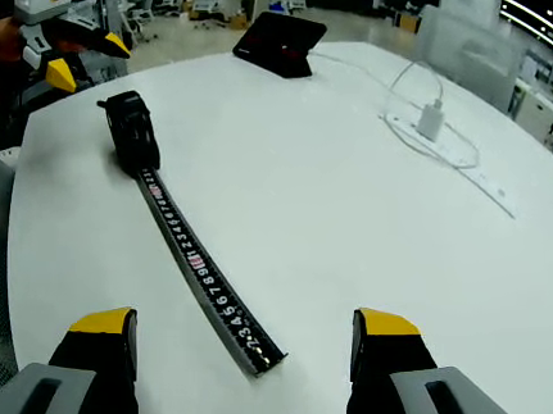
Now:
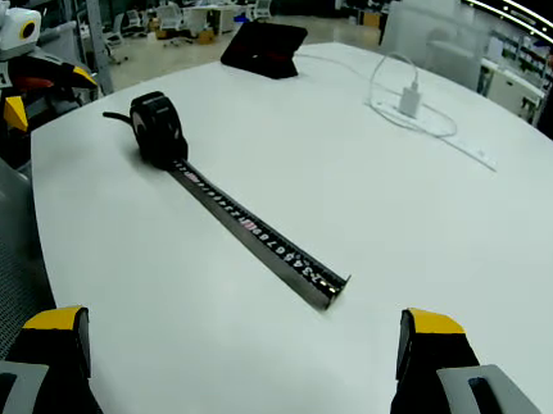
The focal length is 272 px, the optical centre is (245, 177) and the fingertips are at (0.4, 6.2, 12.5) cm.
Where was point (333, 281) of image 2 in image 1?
[270, 351]
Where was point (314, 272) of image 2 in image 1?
[252, 335]
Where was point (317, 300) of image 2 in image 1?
[248, 366]
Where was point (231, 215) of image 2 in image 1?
[181, 247]
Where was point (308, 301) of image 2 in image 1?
[239, 364]
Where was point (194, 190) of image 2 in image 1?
[153, 207]
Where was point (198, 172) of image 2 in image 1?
[163, 186]
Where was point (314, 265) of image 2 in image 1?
[254, 328]
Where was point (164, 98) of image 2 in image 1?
[139, 99]
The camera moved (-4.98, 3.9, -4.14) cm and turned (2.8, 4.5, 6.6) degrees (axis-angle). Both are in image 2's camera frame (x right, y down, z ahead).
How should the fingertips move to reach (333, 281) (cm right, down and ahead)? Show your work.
Match in image 1: (270, 351)
Lens distortion: too large to triangulate
Estimated depth: about 18.9 cm
Right of the camera: about 6.7 cm
Down from the camera: about 7.9 cm
Offset = (right, down, depth) - fingertips = (6.7, 7.9, 18.9) - (0.4, 6.2, 12.5) = (6.3, 1.7, 6.4) cm
Would the fingertips close on that exact spot? no
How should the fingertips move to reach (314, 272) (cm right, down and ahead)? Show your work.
Match in image 1: (252, 335)
Lens distortion: too large to triangulate
Estimated depth: about 19.7 cm
Right of the camera: about 5.4 cm
Down from the camera: about 7.4 cm
Offset = (right, down, depth) - fingertips = (5.4, 7.4, 19.7) - (0.4, 6.2, 12.5) = (5.0, 1.2, 7.2) cm
Would the fingertips close on that exact spot? no
